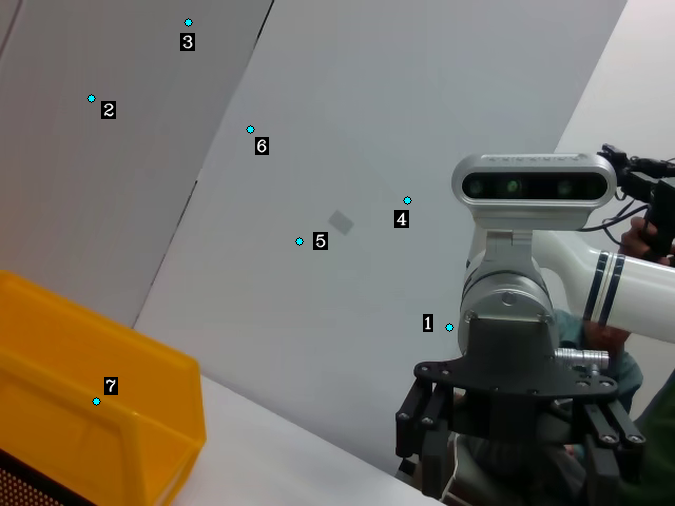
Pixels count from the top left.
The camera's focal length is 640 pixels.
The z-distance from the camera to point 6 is 83.1cm.
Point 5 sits 83.4cm from the camera.
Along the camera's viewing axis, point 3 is 64.4cm out.
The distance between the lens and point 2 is 55.5cm.
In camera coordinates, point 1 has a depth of 81.5cm.
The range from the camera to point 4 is 81.0cm.
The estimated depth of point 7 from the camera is 39.9cm.
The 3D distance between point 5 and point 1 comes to 22.2cm.
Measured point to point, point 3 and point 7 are 40.5cm apart.
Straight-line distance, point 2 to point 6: 29.5cm.
